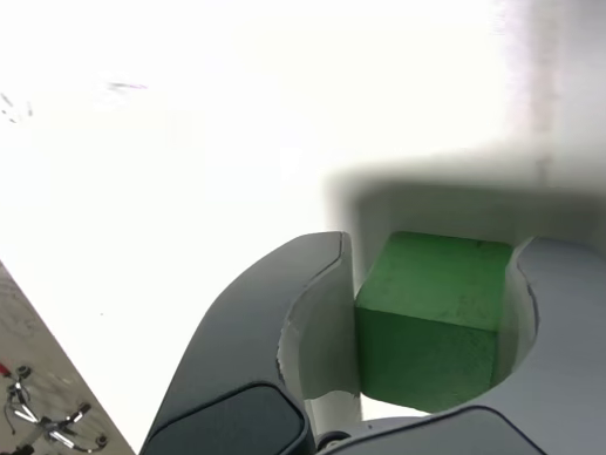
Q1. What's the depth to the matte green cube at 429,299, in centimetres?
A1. 12

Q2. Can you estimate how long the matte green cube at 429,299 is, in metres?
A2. 0.05

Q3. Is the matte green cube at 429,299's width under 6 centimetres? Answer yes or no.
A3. yes

